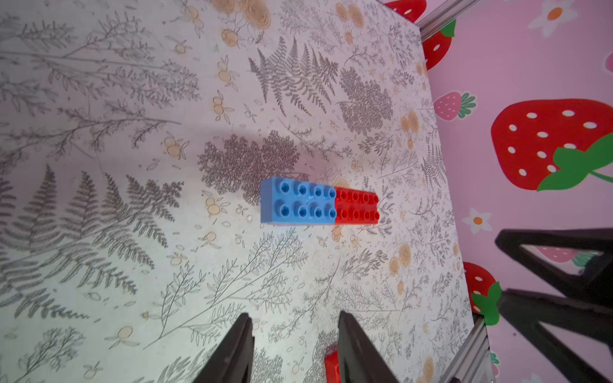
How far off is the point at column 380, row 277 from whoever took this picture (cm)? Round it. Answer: From the lens, the point at column 380, row 277 is about 34 centimeters away.
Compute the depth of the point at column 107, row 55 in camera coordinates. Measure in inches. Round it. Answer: The depth of the point at column 107, row 55 is 7 inches.
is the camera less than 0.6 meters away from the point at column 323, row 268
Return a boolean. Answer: true
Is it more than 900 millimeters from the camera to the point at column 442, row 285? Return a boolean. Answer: false
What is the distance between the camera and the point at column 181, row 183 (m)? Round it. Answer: The estimated depth of the point at column 181, row 183 from the camera is 0.20 meters.
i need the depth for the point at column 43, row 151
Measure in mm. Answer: From the viewpoint of this photo, the point at column 43, row 151 is 148 millimeters away.
